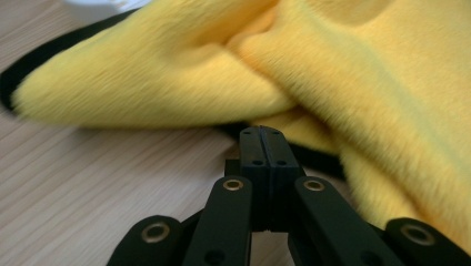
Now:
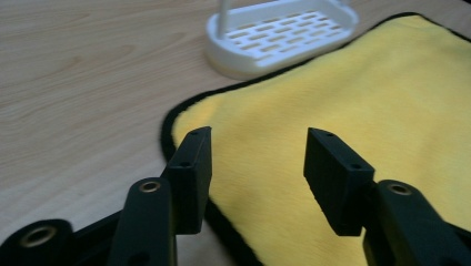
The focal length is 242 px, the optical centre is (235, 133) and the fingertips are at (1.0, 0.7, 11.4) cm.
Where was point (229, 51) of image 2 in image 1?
[87, 5]
